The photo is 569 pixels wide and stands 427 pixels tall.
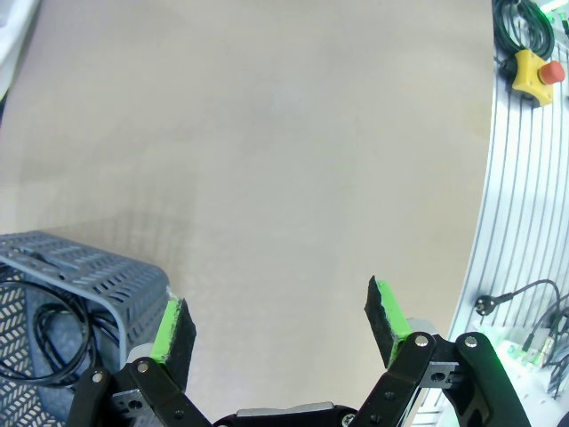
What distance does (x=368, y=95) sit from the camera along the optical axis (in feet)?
0.976

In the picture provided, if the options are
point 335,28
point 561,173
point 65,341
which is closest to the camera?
point 335,28

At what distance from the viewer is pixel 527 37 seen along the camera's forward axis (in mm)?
417

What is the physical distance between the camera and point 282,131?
0.300m

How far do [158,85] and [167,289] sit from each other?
20.8cm

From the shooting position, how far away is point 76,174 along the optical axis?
0.300m

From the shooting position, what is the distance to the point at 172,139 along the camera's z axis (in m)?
0.299

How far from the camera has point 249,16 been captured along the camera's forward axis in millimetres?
287

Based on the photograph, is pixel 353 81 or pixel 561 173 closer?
pixel 353 81

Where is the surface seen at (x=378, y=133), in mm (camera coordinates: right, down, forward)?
(90, -83, 301)

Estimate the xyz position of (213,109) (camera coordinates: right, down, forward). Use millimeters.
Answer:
(-71, -106, 297)

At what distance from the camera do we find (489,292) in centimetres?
47.1

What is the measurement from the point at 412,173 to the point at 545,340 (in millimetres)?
443

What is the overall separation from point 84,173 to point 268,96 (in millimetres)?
212

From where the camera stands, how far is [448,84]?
0.974ft

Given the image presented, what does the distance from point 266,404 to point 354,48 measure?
398 mm

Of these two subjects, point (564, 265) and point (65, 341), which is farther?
point (564, 265)

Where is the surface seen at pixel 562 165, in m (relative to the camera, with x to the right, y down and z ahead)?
(0.531, -0.101, 0.451)

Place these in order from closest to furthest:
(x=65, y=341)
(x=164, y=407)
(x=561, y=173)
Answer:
(x=164, y=407), (x=65, y=341), (x=561, y=173)

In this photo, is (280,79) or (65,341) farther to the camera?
(65,341)

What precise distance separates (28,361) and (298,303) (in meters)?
0.381

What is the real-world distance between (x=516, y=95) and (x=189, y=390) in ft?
2.211

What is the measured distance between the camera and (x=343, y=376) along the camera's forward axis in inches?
12.84
